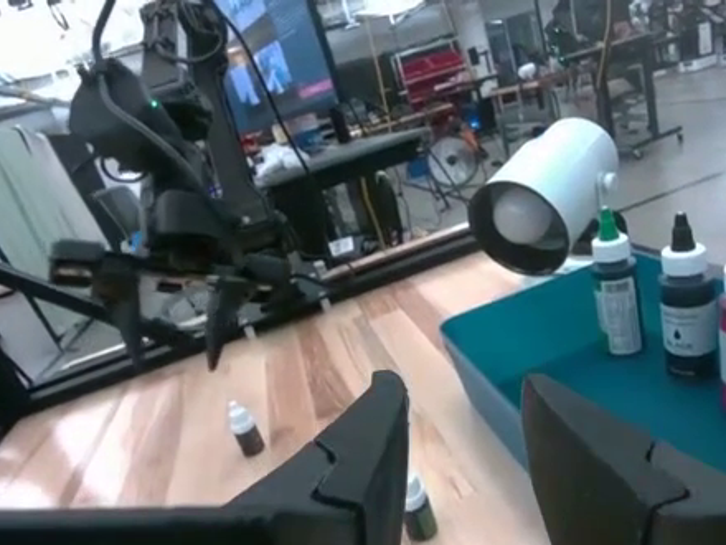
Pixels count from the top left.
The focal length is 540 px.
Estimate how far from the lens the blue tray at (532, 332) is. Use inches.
About 18.0 in.

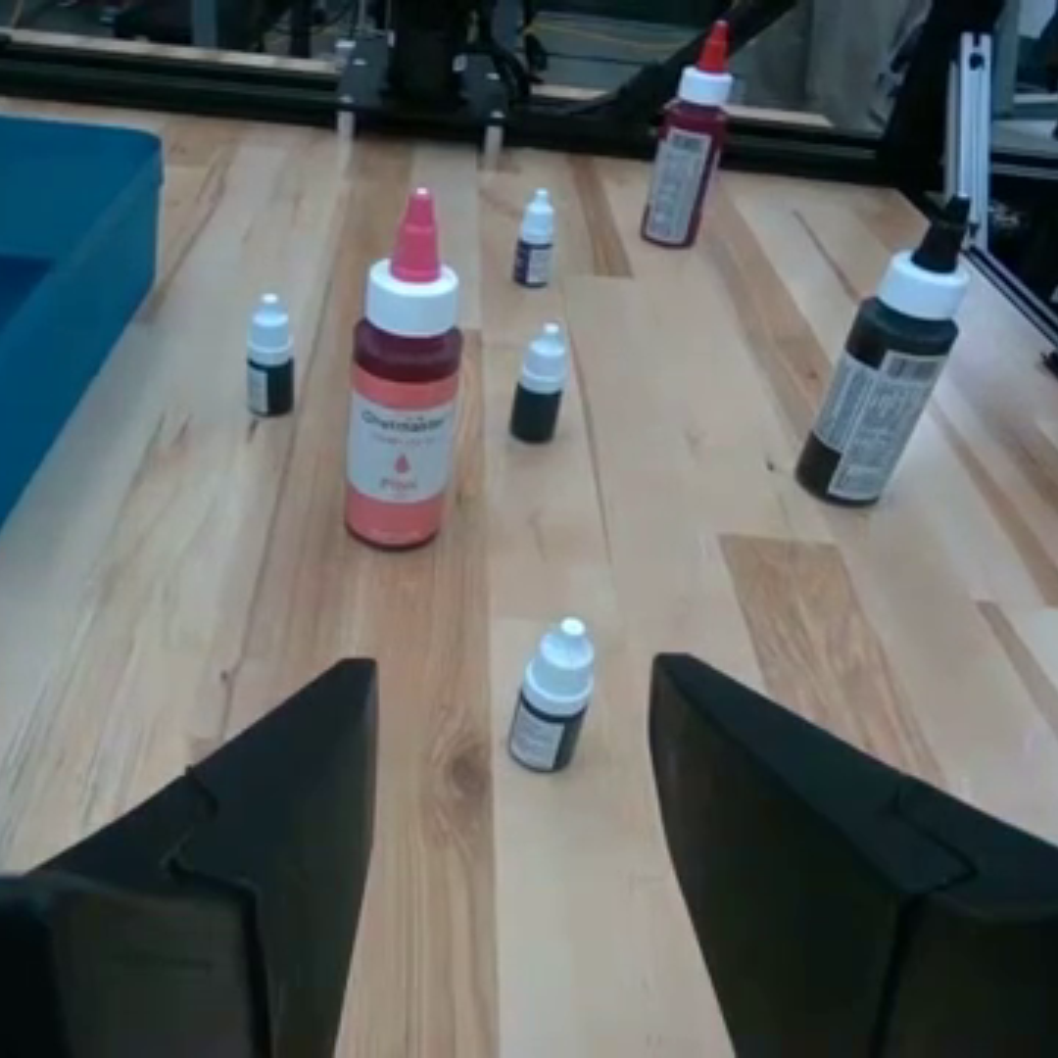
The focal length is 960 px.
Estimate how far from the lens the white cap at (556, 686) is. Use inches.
About 9.9 in.

